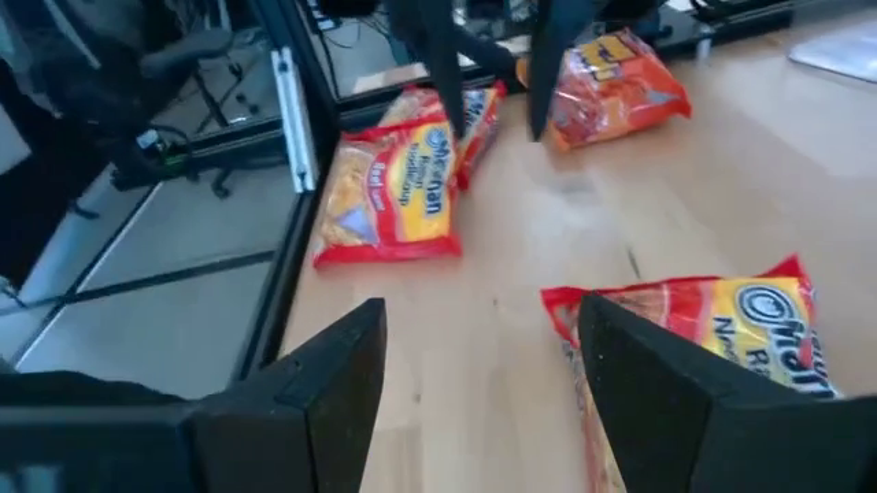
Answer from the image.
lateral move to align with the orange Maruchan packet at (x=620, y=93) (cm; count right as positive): 14.0
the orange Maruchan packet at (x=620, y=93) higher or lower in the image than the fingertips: higher
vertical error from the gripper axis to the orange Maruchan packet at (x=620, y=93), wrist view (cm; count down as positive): -4.5
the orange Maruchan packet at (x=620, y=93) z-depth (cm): 36.7
